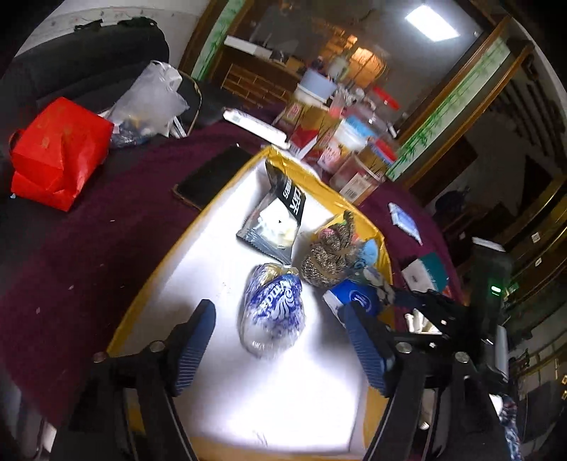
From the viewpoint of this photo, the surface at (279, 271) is 190 mm away.
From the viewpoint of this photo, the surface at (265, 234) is 206 mm away.
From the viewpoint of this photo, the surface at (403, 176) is 1293 mm away.
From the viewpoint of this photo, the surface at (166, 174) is 218 mm away.
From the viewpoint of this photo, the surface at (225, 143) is 304 mm away.
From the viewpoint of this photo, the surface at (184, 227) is 198 mm away.
